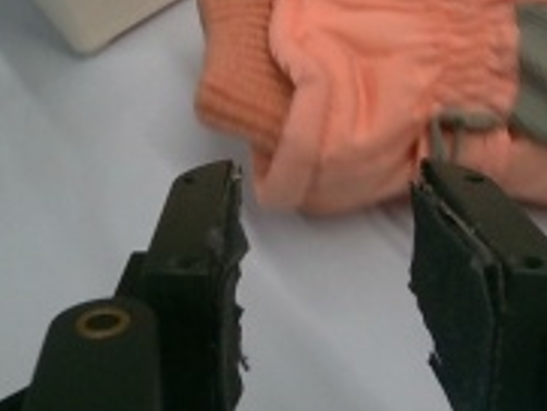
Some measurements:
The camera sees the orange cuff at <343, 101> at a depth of 15.8 centimetres.
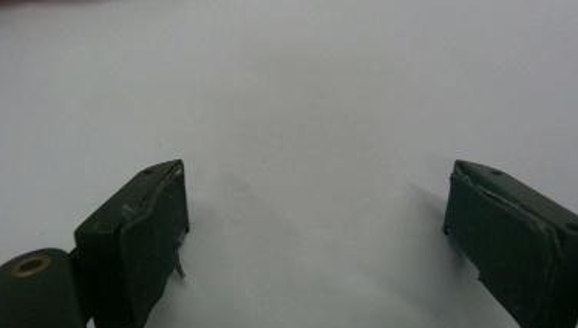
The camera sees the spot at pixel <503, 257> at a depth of 7.0 centimetres.
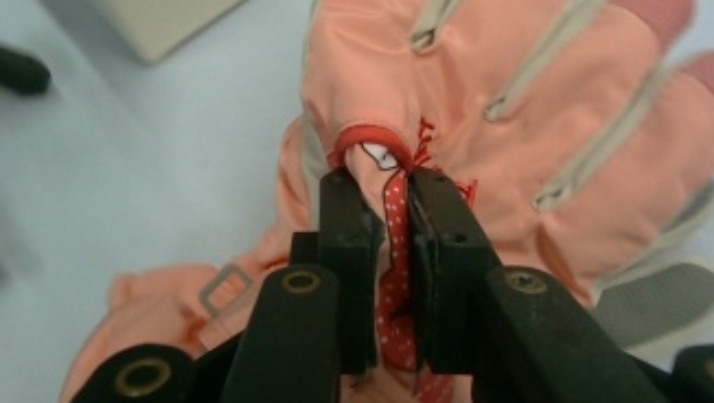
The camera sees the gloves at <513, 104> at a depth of 14.2 centimetres.
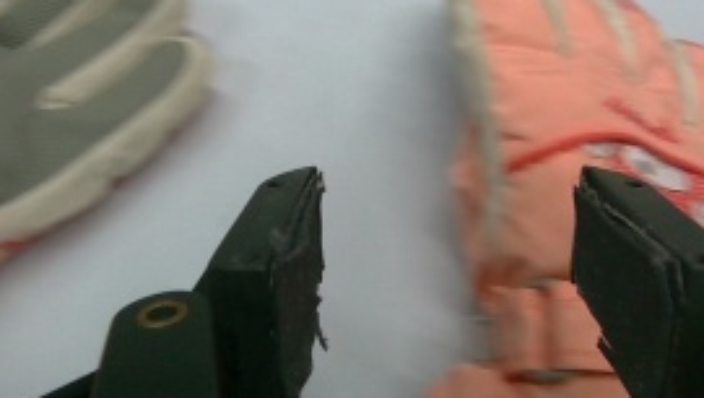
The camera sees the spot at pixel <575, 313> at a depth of 14.4 centimetres.
